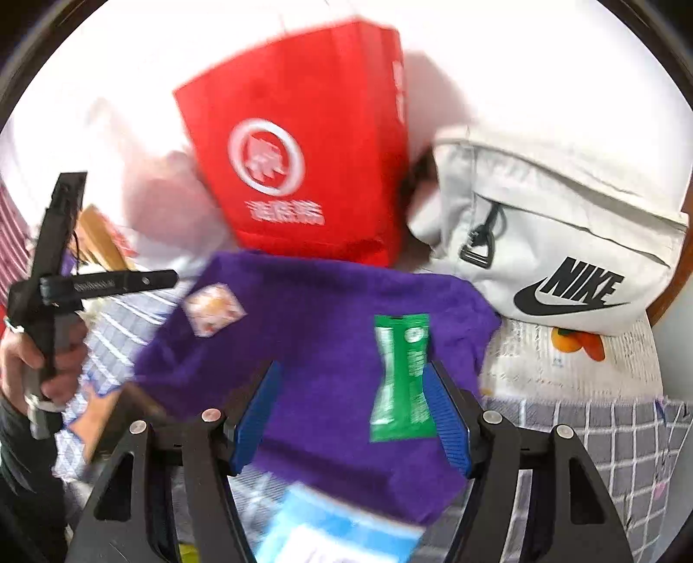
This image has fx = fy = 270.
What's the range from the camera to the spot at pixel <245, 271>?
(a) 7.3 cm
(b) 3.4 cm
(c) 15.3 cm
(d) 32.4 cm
d
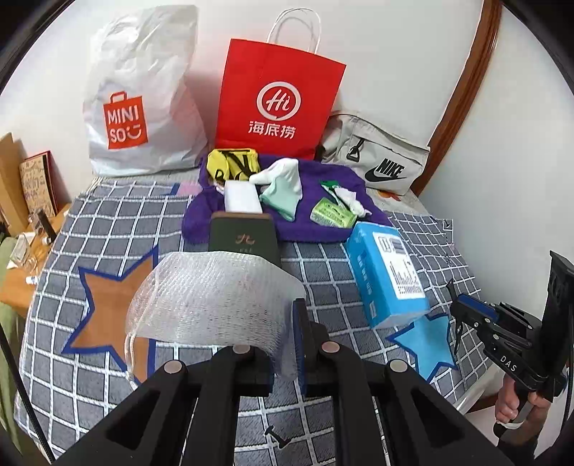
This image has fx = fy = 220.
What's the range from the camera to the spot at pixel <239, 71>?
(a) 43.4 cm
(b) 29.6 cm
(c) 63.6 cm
b
